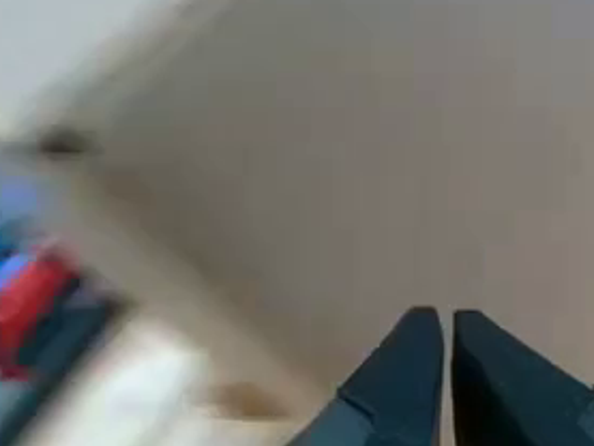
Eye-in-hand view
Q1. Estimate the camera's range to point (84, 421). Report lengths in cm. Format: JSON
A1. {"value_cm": 50}

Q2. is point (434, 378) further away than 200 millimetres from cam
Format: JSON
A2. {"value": false}

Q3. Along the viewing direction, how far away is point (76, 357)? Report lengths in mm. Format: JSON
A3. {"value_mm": 549}

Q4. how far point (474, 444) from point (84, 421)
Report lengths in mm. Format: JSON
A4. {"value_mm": 459}

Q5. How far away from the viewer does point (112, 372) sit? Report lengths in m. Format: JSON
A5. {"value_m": 0.51}

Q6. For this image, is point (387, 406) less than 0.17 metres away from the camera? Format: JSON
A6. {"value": true}

